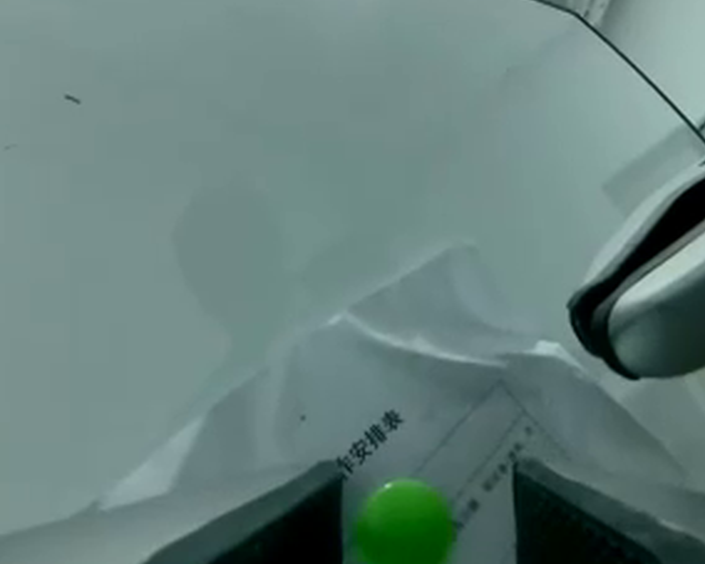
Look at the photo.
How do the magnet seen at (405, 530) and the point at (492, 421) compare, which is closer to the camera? The magnet seen at (405, 530)
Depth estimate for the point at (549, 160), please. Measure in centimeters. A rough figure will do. 22 cm
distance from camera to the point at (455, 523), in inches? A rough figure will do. 4 in
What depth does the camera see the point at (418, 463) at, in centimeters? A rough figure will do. 11 cm
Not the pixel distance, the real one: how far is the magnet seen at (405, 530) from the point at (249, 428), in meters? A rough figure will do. 0.06 m
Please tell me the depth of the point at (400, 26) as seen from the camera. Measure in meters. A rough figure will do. 0.27 m
